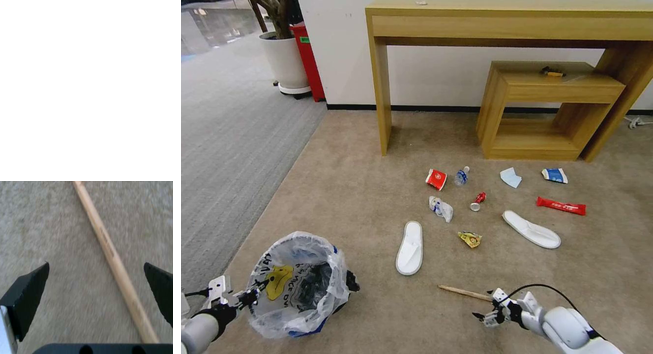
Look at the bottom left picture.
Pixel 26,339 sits 13.8 centimeters from the camera.
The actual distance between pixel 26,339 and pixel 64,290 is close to 6.2 centimeters.
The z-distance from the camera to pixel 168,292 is 8.8 centimeters.
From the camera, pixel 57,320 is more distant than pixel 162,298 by 4.4 centimeters.
